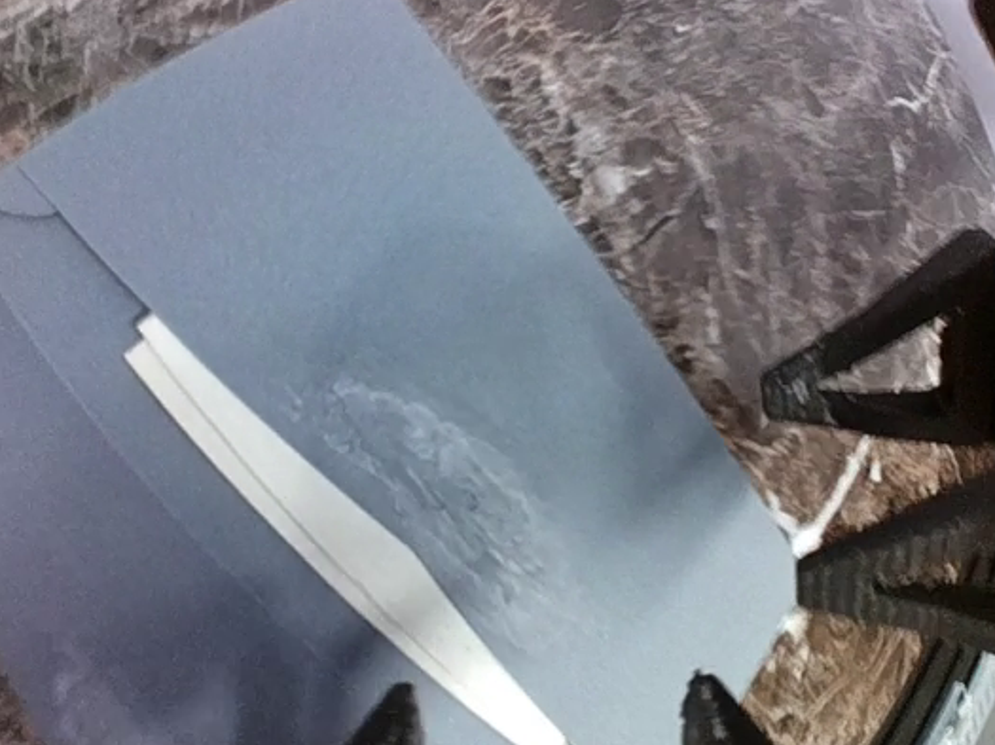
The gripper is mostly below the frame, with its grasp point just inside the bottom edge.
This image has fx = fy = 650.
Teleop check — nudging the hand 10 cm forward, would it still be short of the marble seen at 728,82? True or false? True
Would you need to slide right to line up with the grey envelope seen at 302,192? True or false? False
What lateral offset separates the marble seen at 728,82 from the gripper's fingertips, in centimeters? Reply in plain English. Compared with the fingertips, the marble seen at 728,82 sits off to the side by 6.3 cm to the right.
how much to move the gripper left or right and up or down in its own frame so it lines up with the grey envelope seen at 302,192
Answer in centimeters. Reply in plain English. In gripper coordinates, pointing the fingers straight at the grey envelope seen at 302,192 calls for a shift of 5.1 cm to the left and 6.9 cm up.
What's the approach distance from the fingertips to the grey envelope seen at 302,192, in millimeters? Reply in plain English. Moving straight along its axis, the tool tip reaches the level of the grey envelope seen at 302,192 after 64 mm.
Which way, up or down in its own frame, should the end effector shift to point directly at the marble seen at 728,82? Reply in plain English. For pointing at the marble seen at 728,82, the required vertical shift in the gripper frame is up.
